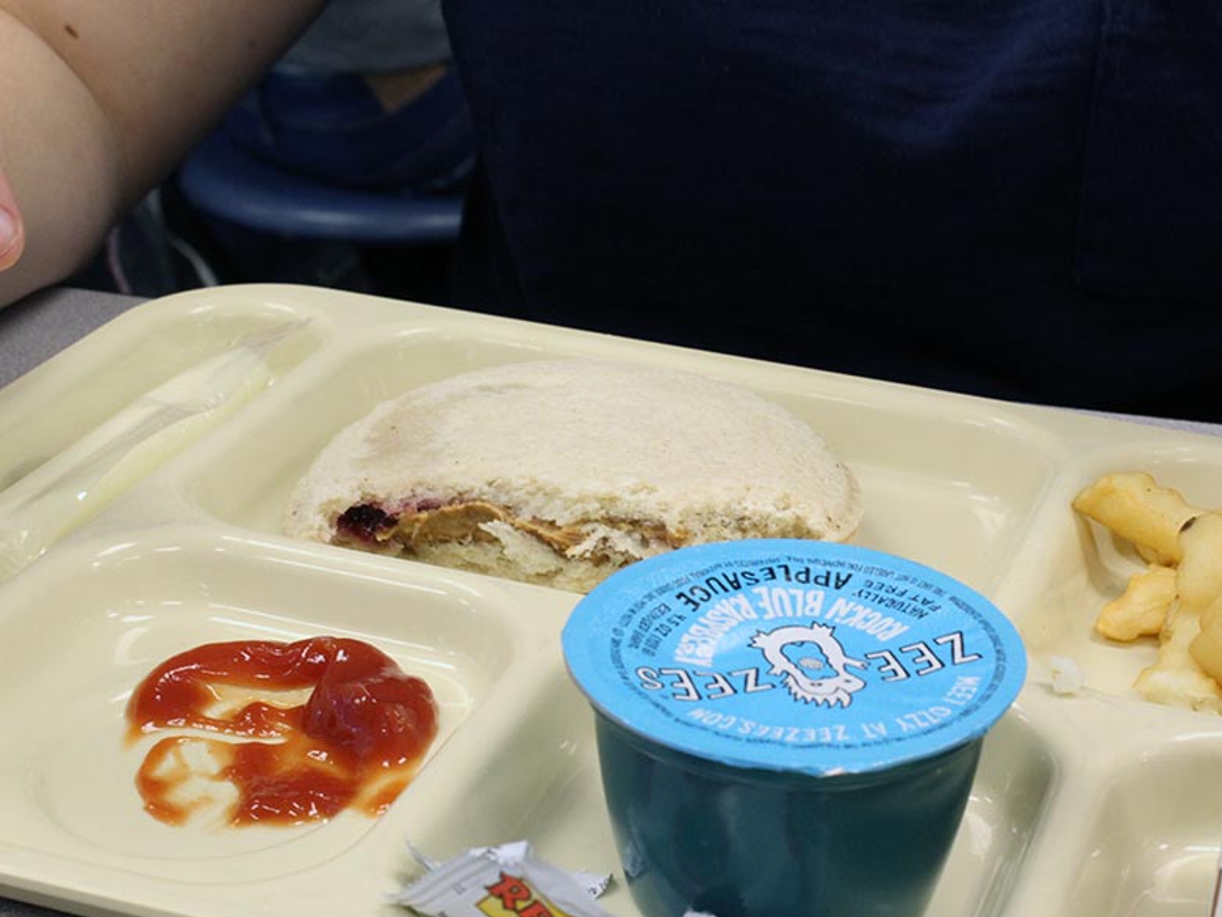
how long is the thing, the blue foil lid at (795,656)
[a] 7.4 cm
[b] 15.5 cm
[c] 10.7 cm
a
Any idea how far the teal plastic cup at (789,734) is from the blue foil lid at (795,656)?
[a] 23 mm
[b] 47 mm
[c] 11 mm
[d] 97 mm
a
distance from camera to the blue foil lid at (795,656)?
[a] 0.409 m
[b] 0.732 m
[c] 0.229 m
a
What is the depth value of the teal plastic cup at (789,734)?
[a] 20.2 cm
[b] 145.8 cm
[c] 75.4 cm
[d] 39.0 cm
d
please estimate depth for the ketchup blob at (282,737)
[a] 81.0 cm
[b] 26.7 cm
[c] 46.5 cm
c
